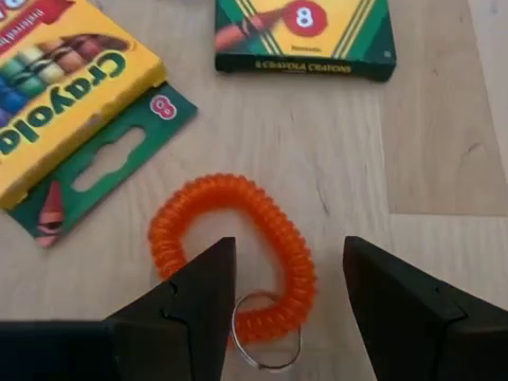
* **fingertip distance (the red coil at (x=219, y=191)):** 0.030 m
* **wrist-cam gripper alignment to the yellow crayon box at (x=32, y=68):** 0.087 m left, 0.055 m up
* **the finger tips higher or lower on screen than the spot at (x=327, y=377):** higher
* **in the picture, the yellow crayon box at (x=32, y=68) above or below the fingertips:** above
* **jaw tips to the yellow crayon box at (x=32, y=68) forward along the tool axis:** 0.027 m
